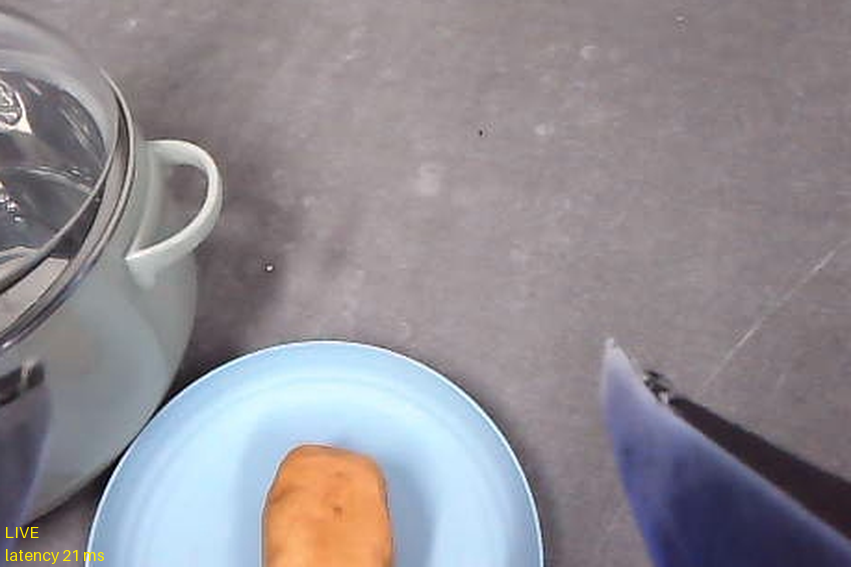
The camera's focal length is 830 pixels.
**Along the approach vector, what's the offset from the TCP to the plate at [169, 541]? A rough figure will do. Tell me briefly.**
20 centimetres in the pointing direction.

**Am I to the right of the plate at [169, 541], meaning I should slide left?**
yes

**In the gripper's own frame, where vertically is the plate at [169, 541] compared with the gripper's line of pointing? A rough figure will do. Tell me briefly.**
The plate at [169, 541] is 21 centimetres down.

